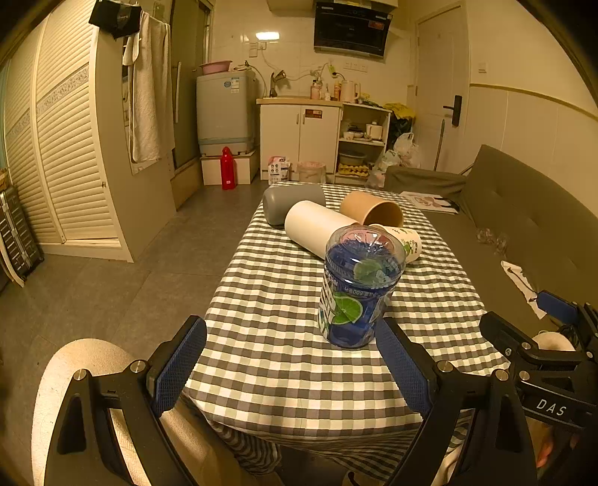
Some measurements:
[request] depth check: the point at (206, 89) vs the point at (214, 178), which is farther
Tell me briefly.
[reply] Looks like the point at (214, 178).
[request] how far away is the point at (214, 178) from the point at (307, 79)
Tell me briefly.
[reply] approx 4.6 ft
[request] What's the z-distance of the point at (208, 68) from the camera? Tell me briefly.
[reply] 4.8 ft.
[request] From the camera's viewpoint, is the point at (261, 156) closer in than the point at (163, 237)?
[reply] no
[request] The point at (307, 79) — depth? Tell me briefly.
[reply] Around 6.0 ft.
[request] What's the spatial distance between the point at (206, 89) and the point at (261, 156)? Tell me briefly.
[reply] Around 2.8 ft.
